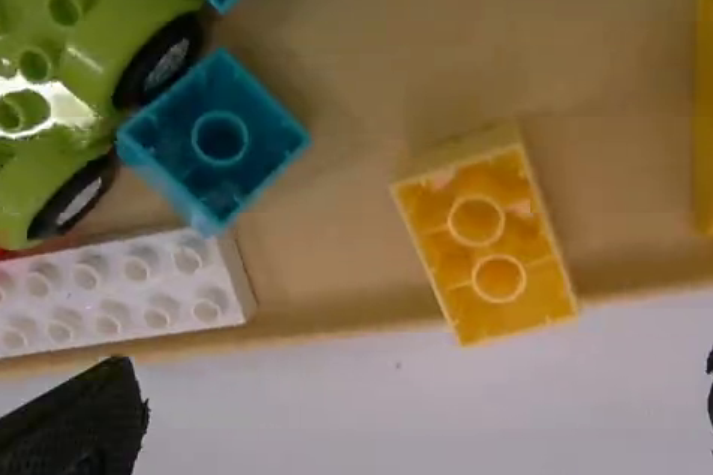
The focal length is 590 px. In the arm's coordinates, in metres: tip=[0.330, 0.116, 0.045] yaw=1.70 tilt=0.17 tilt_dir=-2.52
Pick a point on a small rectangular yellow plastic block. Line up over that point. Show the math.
Small rectangular yellow plastic block: pixel (486, 243)
Going straight down, the gripper lands at: (442, 250)
Offset right in the picture ≈ 0.011 m
Offset up in the picture ≈ 0.004 m
Picture right, in the arm's axes = (cos(yaw), sin(yaw)) = (cos(1.70), sin(1.70)) = (-0.129, 0.992)
Picture up, in the arm's axes = (-sin(yaw), cos(yaw)) = (-0.992, -0.129)
Move = offset right × picture right + offset up × picture up = 0.011 × (-0.129, 0.992) + 0.004 × (-0.992, -0.129) = (-0.005, 0.010) m
Goal = tip + move = (0.330, 0.116) + (-0.005, 0.010) = (0.325, 0.126) m
Distance to move = √((-0.005)² + 0.010²) = 0.011 m
Already lined up (within 0.02 m)? 0.011 < 0.02, so yes
